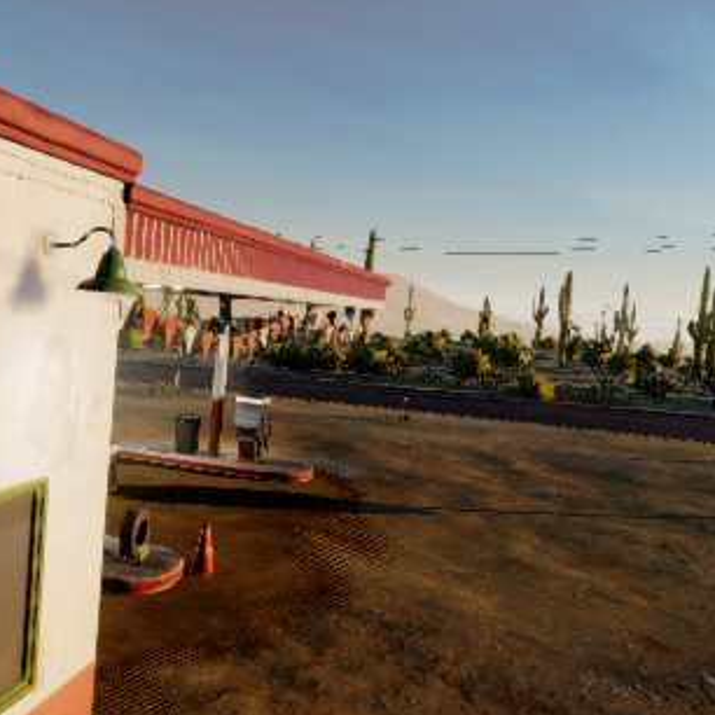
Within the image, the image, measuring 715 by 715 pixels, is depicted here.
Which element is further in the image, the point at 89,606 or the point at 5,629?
the point at 89,606

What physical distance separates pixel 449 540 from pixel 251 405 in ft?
19.0

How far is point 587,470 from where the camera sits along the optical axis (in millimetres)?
20179

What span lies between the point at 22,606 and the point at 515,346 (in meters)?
51.1

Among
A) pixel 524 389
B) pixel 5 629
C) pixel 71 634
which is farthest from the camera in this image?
pixel 524 389

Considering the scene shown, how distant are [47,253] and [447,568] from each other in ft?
28.9

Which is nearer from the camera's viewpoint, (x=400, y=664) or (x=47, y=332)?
(x=47, y=332)

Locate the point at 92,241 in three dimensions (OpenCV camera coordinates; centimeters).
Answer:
(-204, -88, 551)

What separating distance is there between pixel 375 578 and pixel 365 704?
12.0ft

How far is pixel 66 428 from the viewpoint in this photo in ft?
17.8

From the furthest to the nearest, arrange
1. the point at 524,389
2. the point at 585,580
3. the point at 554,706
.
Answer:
the point at 524,389, the point at 585,580, the point at 554,706

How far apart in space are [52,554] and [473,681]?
5.03 m

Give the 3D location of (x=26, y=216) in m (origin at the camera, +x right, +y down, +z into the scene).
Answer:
(-2.19, -0.93, 4.70)

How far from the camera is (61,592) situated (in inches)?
219

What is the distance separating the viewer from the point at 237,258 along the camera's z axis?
8.62 meters

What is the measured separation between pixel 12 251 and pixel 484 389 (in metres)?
34.2

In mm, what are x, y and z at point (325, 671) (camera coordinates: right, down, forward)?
(-375, 3378, 8093)

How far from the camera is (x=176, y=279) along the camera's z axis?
7029 mm

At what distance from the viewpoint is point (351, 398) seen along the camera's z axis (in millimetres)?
29603

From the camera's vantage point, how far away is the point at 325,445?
68.4 ft

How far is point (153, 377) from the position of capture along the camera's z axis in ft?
103

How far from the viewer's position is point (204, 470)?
16.9m

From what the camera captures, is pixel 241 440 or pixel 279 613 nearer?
pixel 279 613
